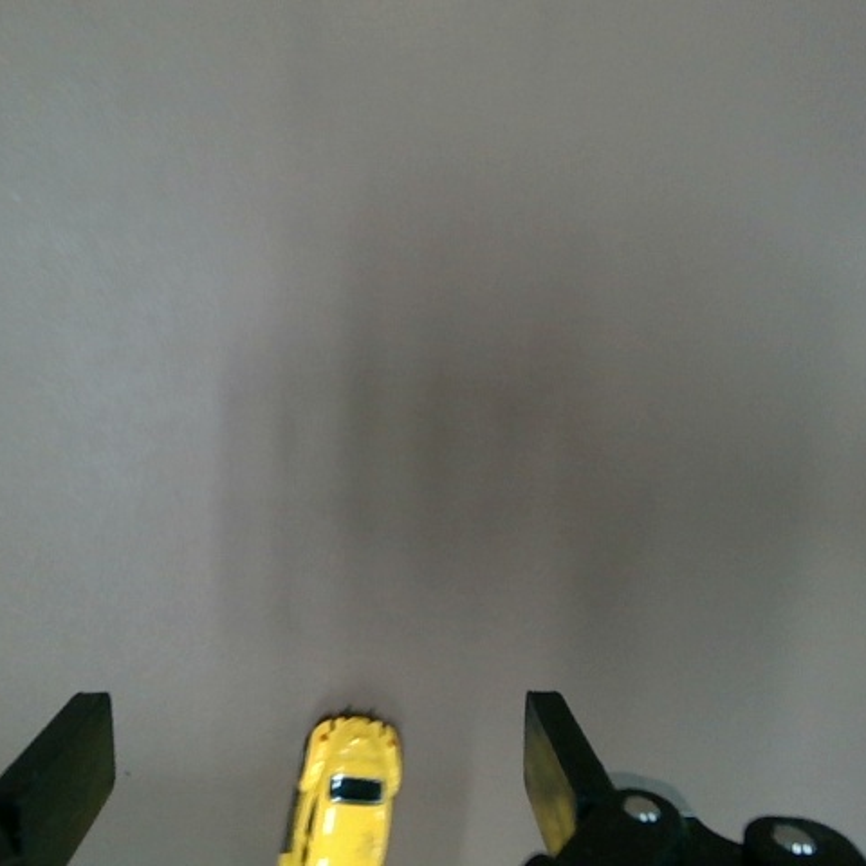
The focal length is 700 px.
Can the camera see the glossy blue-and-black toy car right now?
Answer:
No
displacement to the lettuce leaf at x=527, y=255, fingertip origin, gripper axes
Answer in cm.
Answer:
This image doesn't seem to have a lettuce leaf in it.
